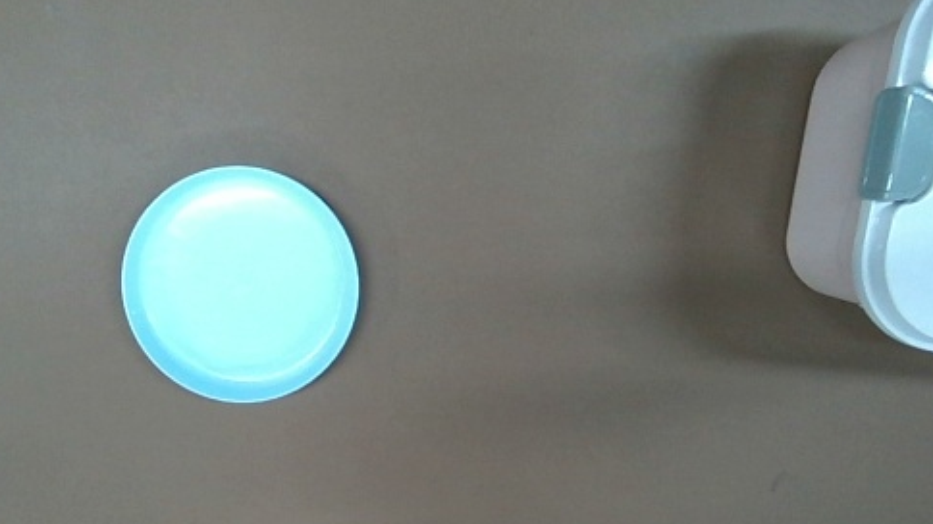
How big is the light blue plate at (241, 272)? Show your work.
True size ≈ 18.6 cm
Edge pixels: (239, 166), (239, 401)
Size in pixels = 401 - 166 = 235 px
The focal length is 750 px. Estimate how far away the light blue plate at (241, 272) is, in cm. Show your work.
Depth = focal length · true size / size in pixels = 750 · 18.6 / 235 = 59.4 cm
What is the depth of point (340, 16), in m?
0.569
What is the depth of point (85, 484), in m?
0.631
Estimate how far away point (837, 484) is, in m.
0.628
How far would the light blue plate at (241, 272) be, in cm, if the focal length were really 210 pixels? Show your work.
Depth = focal length · true size / size in pixels = 210 · 18.6 / 235 = 16.6 cm
